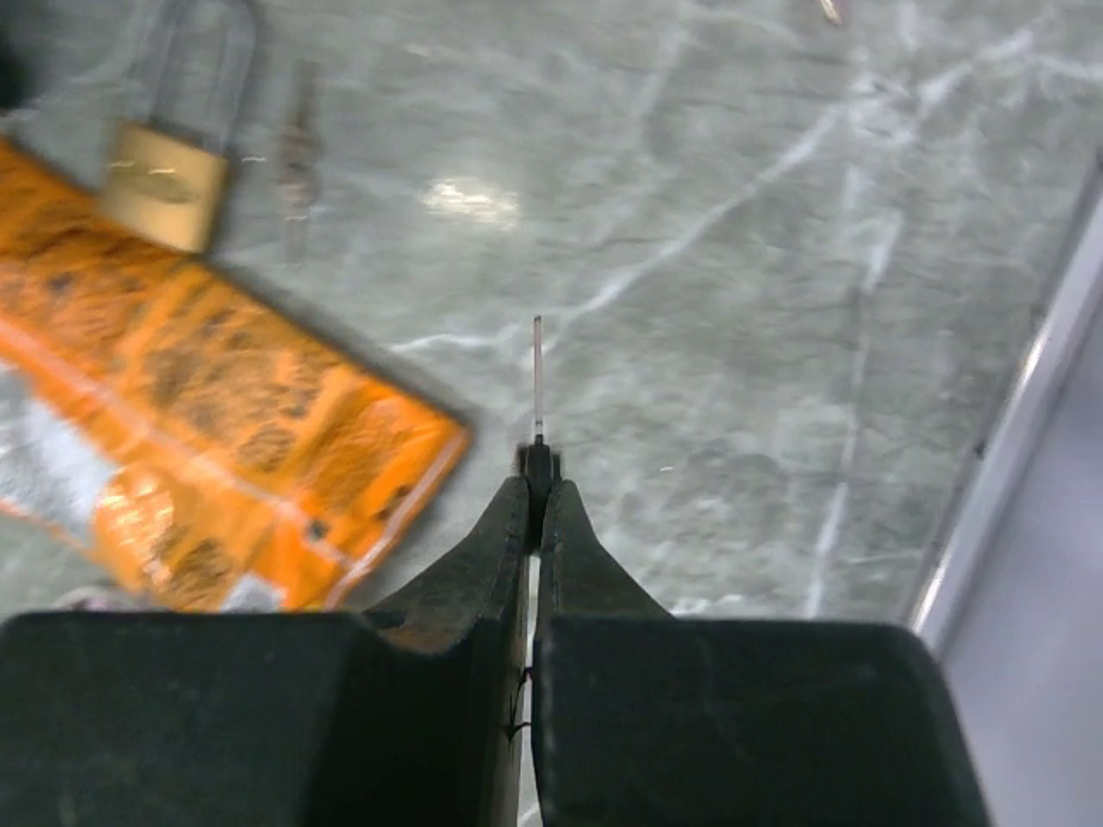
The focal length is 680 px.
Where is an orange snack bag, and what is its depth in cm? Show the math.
Location: (259, 469)
Endpoints: (82, 543), (237, 288)
Size in pixels = sqrt((237 - 82)^2 + (543 - 288)^2) = 298 px
Physical size: about 14.1 cm
Depth = focal length * physical size / size in pixels = 680 * 14.1 / 298 = 32.2 cm
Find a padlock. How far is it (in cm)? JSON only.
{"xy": [166, 180], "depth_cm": 29.9}
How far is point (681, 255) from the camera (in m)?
0.279
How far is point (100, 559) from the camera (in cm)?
31.3
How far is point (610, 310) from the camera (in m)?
0.288
